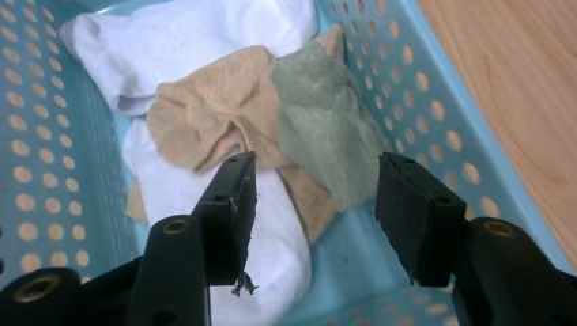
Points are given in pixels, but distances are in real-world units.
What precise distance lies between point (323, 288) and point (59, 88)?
0.215 meters

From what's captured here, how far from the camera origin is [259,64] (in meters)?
0.187

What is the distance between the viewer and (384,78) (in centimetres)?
16.4

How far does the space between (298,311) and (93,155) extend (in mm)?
170

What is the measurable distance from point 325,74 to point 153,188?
11.8 cm

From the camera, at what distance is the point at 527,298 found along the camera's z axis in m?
0.049

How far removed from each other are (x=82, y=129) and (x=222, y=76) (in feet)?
0.352

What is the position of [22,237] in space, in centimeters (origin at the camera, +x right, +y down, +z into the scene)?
(-12.4, 3.5, 13.7)

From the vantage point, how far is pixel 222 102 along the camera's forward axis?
188 mm

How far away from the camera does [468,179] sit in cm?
12.3

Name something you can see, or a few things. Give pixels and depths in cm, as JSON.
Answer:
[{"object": "tan sock", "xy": [211, 114], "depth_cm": 18.3}, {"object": "green sock", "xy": [320, 128], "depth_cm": 14.4}, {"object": "white sock", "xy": [191, 34], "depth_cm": 21.2}]

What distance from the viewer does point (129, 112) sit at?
201mm

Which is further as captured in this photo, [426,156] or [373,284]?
[373,284]

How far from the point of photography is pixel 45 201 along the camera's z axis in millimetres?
156

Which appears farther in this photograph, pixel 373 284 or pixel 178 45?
pixel 178 45

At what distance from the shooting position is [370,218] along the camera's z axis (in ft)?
0.600

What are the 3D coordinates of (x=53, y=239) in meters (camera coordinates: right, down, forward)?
(-0.122, 0.040, 0.152)

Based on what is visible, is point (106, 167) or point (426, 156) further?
point (106, 167)
